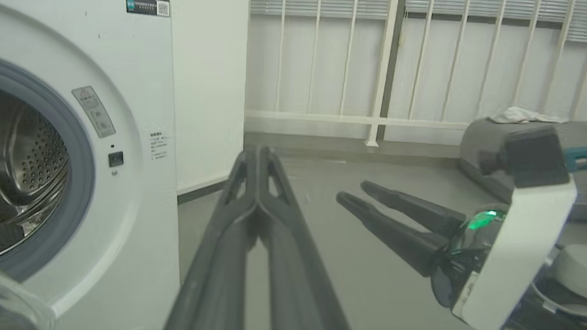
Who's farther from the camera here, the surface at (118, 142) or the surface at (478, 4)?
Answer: the surface at (478, 4)
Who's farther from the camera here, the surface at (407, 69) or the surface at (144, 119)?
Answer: the surface at (407, 69)
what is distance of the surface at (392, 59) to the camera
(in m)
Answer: about 1.7 m
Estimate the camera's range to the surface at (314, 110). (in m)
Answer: about 1.9 m
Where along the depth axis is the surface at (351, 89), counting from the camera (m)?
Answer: about 1.8 m
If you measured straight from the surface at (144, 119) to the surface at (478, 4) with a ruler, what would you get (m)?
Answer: about 1.7 m
